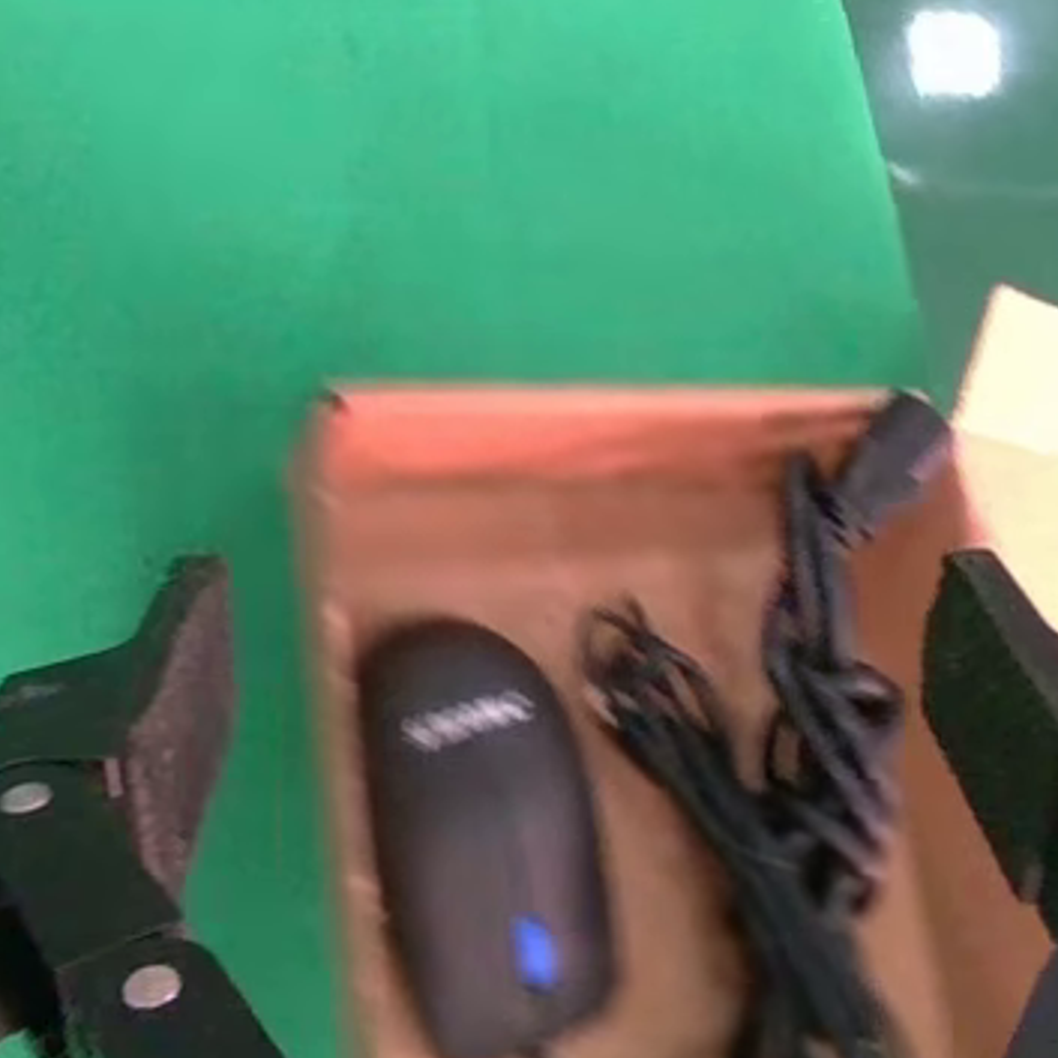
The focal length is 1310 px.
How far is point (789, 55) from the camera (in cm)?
46.4
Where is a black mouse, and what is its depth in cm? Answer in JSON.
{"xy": [475, 771], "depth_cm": 29.2}
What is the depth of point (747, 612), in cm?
37.1
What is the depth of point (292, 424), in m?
0.346
